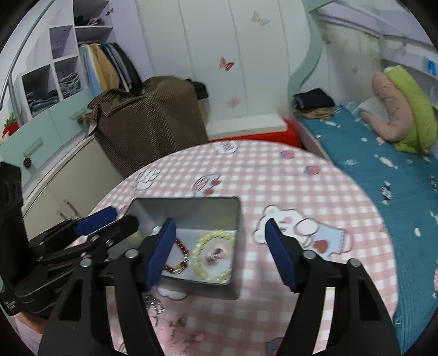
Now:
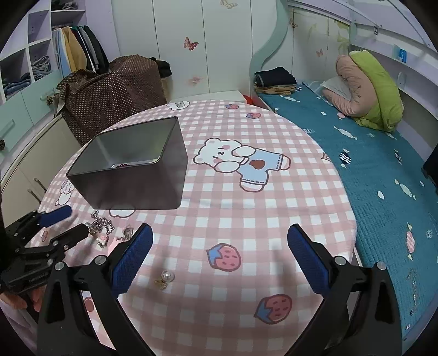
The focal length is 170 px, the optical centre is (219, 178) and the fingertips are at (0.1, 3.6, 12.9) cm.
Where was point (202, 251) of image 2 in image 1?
[261, 343]
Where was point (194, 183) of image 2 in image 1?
[255, 270]
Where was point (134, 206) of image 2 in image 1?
[187, 291]
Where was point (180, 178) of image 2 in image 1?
[239, 262]
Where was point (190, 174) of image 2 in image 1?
[250, 257]
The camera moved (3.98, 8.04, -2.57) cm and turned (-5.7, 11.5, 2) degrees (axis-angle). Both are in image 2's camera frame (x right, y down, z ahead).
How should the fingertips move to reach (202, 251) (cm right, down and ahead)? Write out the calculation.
In image 1: (261, 343)
Lens distortion: too large to triangulate
Depth by eye ≈ 14.8 cm
Right of the camera ≈ -1.6 cm
Down from the camera ≈ 6.9 cm
From the fingertips = (right, down, depth) - fingertips = (-1.6, 6.9, 14.8) - (0.1, 3.6, 12.9) = (-1.7, 3.3, 1.9) cm
Between the fingers? no
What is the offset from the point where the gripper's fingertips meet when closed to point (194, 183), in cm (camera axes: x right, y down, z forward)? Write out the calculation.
In image 1: (255, 270)
Lens distortion: too large to triangulate
Depth by eye ≈ 21.0 cm
Right of the camera = (x - centre x) * depth / focal length = (194 - 219) * 21.0 / 170 = -3.1 cm
Down from the camera = (y - centre y) * depth / focal length = (183 - 178) * 21.0 / 170 = 0.6 cm
From the fingertips = (right, down, depth) - fingertips = (-3.1, 0.6, 21.0) - (0.1, 3.6, 12.9) = (-3.2, -3.0, 8.1) cm
Between the fingers? no
